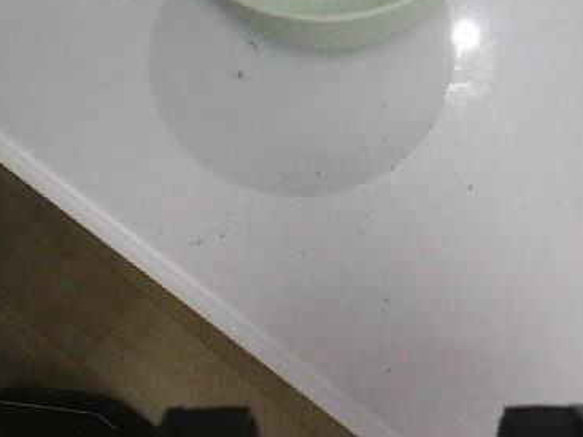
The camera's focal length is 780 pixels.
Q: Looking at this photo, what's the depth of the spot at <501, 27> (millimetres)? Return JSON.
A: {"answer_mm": 354}
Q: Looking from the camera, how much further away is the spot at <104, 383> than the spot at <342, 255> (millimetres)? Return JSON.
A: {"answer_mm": 776}
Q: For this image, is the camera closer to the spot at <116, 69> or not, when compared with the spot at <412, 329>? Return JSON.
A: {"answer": false}
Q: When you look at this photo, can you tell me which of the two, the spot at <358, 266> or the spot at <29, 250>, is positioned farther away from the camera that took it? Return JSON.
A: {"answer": "spot at <29, 250>"}
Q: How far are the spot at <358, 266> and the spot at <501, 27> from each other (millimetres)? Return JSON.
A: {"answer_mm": 130}
